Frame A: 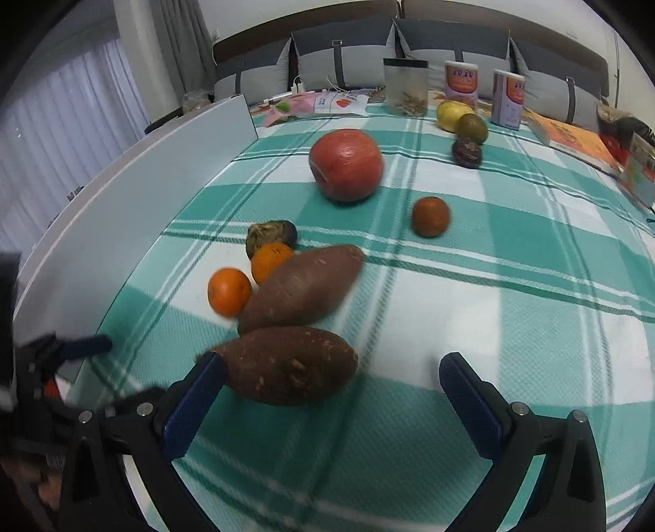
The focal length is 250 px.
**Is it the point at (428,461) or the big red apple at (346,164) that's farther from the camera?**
It would be the big red apple at (346,164).

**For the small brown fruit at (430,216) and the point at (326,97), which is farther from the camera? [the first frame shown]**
That's the point at (326,97).

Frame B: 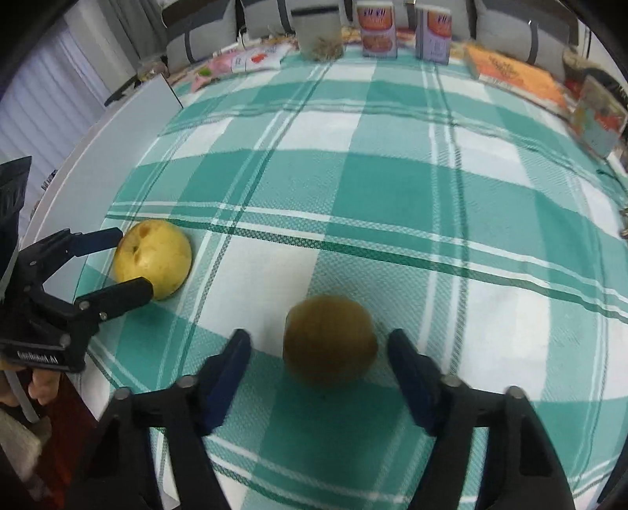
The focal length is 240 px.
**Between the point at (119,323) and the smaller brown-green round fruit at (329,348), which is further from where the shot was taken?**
The point at (119,323).

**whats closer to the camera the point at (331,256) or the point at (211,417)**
Looks like the point at (211,417).

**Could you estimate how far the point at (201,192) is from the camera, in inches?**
Maybe 8.5 inches.

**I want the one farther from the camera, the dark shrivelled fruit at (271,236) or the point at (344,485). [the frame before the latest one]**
The dark shrivelled fruit at (271,236), by depth.

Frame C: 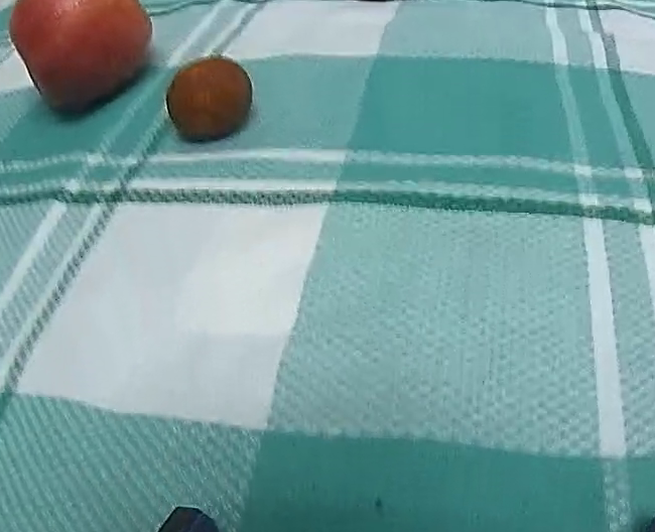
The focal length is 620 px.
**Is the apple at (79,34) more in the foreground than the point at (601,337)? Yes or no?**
no

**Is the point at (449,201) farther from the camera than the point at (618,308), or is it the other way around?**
The point at (449,201) is deeper.

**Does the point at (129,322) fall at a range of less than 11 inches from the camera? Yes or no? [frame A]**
yes

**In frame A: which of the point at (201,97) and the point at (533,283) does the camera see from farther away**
the point at (201,97)

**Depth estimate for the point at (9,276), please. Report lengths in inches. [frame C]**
It's roughly 7.3 inches from the lens.

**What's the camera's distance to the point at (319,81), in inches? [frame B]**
Roughly 10.7 inches from the viewpoint.

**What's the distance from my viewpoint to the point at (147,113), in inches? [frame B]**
That's 10.9 inches.

